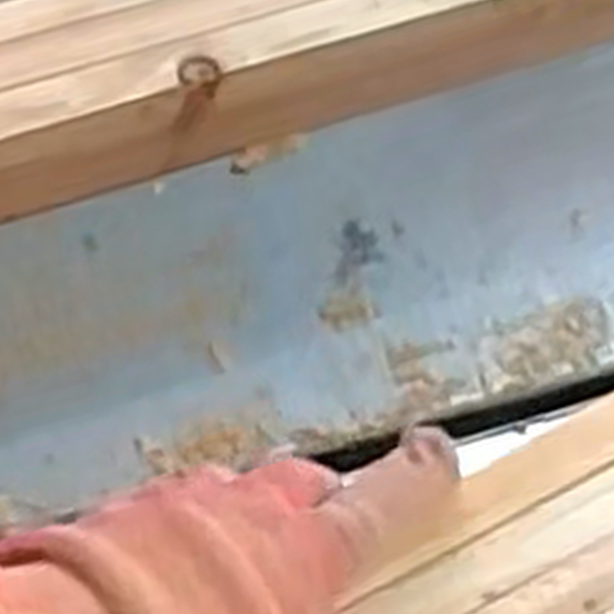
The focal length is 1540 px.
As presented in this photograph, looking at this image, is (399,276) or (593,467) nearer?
(593,467)

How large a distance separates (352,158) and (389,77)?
0.115 feet

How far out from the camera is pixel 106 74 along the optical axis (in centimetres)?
54.3

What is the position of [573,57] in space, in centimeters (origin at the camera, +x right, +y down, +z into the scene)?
(11.1, -10.5, 65.8)

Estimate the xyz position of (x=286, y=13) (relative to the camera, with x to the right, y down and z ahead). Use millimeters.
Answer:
(-8, -108, 564)

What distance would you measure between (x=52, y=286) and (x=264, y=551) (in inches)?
7.06

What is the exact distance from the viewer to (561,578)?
0.482m

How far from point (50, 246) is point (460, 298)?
157mm

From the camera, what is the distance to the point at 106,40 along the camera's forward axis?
55.0cm

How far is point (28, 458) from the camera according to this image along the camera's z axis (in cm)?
54.0

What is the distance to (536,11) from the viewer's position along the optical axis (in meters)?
0.605

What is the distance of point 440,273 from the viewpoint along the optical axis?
0.598m

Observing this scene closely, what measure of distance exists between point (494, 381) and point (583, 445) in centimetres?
8.6

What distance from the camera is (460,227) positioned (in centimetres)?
60.9

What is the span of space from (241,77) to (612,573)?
21.3 cm

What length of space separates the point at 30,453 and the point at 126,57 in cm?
14.5

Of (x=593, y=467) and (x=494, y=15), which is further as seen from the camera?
(x=494, y=15)

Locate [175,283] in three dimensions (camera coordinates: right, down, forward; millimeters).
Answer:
(-49, -9, 579)

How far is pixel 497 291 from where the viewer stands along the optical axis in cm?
59.9

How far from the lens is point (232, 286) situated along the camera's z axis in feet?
1.906
